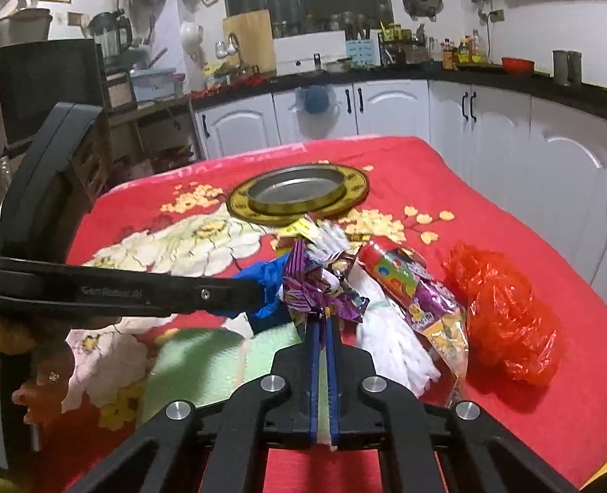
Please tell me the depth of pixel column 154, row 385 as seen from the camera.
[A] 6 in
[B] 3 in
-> A
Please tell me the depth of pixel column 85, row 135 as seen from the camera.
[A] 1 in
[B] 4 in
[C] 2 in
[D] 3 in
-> B
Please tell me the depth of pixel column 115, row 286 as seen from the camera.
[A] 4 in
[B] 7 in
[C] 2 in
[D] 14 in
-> A
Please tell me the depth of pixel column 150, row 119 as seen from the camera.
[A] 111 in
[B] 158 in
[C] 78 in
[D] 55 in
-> D
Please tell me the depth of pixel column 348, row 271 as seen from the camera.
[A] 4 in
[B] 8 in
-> B
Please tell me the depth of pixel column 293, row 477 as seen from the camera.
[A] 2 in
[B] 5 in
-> B
